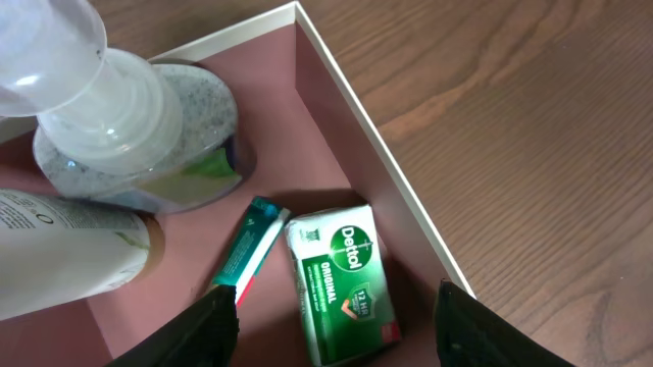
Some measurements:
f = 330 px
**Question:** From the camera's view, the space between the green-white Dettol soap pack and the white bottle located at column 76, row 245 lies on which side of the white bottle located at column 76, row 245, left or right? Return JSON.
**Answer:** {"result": "right"}

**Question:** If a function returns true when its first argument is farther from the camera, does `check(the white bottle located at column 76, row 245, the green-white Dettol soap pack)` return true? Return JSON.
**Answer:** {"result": "no"}

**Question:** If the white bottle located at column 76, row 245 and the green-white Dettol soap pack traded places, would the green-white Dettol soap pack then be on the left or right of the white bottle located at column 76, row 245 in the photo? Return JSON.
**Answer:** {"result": "left"}

